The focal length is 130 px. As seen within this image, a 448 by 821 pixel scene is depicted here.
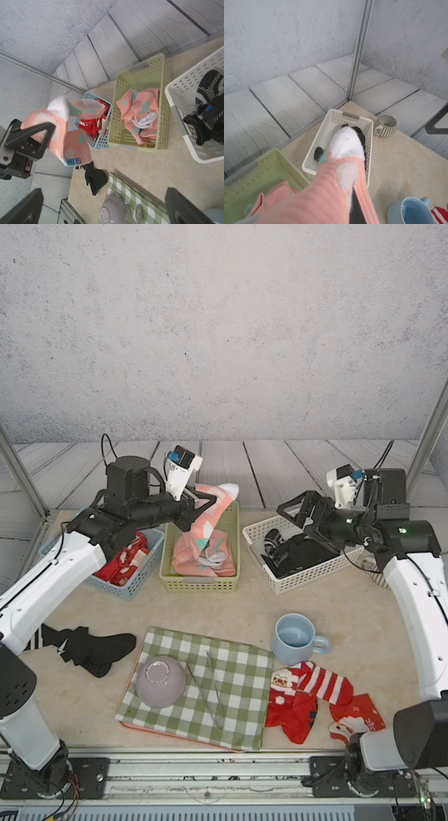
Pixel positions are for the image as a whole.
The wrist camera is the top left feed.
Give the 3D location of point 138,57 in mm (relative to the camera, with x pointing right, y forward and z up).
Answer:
(117, 573, 219)

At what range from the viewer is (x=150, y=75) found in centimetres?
50.9

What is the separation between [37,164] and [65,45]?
630mm

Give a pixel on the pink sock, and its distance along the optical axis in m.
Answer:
[60,124], 0.201 m

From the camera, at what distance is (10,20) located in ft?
1.53

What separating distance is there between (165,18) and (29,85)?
721 mm

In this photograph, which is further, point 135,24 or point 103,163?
point 103,163

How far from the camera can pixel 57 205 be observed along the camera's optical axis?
2.518 feet

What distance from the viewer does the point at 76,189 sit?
70.3cm

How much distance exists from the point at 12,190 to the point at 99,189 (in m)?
0.48

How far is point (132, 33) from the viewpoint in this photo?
477 millimetres

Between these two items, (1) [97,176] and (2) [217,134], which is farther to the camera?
(1) [97,176]

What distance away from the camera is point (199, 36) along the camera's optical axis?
432mm

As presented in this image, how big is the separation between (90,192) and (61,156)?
49.3cm

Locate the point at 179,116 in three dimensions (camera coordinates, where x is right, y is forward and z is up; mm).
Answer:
(167, 323, -12)

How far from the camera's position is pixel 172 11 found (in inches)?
15.15

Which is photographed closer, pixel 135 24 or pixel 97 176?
pixel 135 24

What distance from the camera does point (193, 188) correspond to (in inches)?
13.01
